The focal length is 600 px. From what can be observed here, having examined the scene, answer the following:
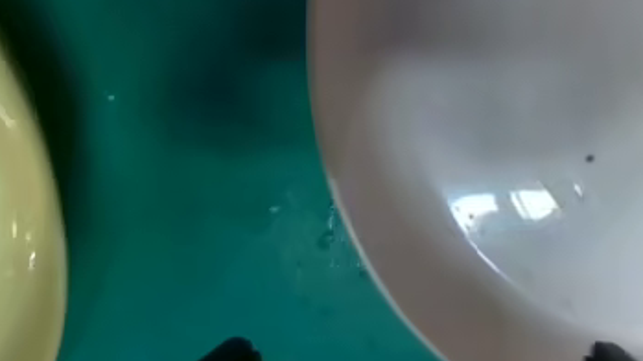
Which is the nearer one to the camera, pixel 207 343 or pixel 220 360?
pixel 220 360

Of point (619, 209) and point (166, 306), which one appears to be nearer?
point (619, 209)

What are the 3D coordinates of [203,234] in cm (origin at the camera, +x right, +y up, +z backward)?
(-2.5, -1.2, -13.8)

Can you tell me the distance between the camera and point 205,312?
0.484 feet

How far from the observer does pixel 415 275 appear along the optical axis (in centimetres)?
12.2

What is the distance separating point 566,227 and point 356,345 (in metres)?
0.059

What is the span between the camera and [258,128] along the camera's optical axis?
12.5 centimetres

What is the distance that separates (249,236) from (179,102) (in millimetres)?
33

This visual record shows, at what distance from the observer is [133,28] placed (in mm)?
118

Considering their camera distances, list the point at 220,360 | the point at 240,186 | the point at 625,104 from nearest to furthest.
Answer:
the point at 220,360, the point at 625,104, the point at 240,186

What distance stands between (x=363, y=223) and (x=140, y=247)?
5.5 cm

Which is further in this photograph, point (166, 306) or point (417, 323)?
point (166, 306)

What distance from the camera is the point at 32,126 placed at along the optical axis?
124 mm

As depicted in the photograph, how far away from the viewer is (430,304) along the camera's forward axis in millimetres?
123

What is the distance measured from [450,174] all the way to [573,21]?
3.9cm

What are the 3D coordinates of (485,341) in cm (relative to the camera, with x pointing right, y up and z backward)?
(3.6, -3.6, -12.9)

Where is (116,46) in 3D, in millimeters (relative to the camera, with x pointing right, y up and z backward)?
(-38, 25, -120)

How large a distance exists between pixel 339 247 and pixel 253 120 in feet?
0.114

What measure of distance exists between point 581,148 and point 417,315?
1.89 inches

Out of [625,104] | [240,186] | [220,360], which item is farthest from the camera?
[240,186]

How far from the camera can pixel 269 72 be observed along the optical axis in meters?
0.120

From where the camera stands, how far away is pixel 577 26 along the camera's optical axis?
0.348ft

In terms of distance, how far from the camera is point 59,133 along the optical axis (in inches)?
5.10
